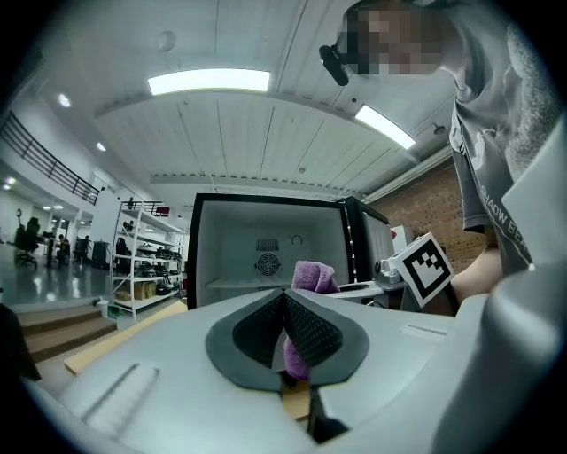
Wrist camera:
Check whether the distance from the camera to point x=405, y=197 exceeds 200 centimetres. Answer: yep
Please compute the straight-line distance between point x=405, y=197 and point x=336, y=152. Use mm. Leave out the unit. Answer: 2074
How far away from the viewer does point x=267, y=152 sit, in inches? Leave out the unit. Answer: 85.6
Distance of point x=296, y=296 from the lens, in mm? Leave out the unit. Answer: 93
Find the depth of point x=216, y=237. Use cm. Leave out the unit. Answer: 38.7
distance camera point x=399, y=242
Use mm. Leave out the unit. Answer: 2113
